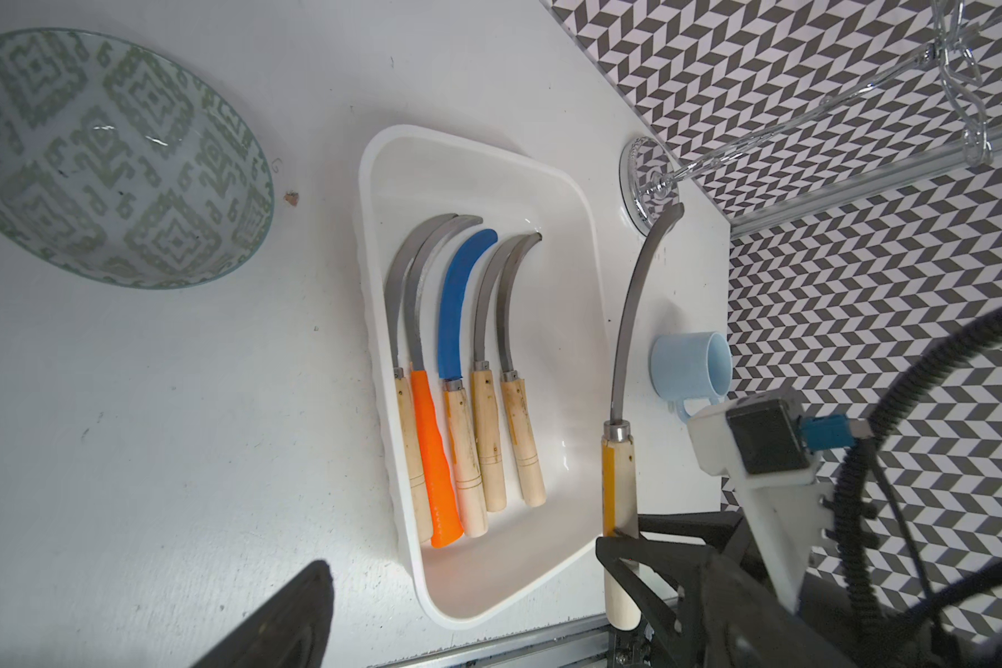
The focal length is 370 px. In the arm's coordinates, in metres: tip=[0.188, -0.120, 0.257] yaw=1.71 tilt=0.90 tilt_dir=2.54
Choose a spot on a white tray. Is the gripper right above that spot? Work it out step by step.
White tray: pixel (557, 323)
Going straight down, the gripper lands at: (285, 464)
Gap right in the picture ≈ 0.277 m
Gap up in the picture ≈ 0.134 m
Picture right, in the arm's axes = (cos(yaw), sin(yaw)) = (cos(1.71), sin(1.71)) = (-0.139, 0.990)
Picture up, in the arm's axes = (-sin(yaw), cos(yaw)) = (-0.990, -0.139)
Move = gap right × picture right + gap up × picture up = 0.277 × (-0.139, 0.990) + 0.134 × (-0.990, -0.139) = (-0.171, 0.256) m
Target = tip + move = (0.188, -0.120) + (-0.171, 0.256) = (0.017, 0.136) m
Length of the move = √((-0.171)² + 0.256²) = 0.308 m
Lined up (within 0.02 m)? 0.308 ≥ 0.02, so no
